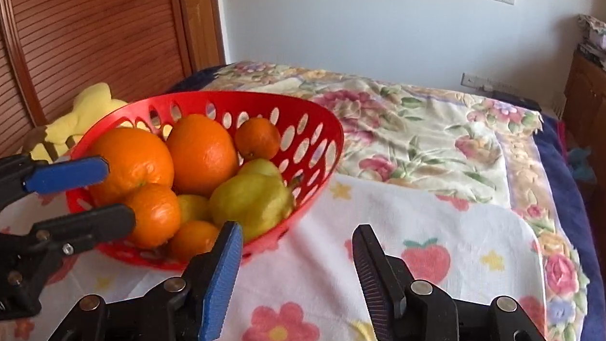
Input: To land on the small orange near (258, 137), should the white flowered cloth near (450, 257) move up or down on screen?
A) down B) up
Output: B) up
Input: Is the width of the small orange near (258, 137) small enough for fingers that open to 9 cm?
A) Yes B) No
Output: A) Yes
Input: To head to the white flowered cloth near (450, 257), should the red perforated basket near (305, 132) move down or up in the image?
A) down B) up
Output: A) down
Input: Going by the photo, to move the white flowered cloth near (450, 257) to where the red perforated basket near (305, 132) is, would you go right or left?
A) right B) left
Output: B) left
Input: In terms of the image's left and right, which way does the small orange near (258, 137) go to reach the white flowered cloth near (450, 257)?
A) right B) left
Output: A) right
